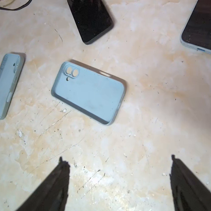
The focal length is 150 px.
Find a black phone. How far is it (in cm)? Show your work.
Pixel: (90, 14)
Edge pixels: (74, 21), (106, 7)
Size in the image = sqrt((106 - 74)^2 + (21 - 7)^2) = 35 px
Physical size: about 7.6 cm
Distance = focal length * physical size / size in the image = 150 * 7.6 / 35 = 32.6 cm
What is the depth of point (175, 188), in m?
0.087
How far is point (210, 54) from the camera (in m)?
0.223
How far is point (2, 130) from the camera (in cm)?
34.1
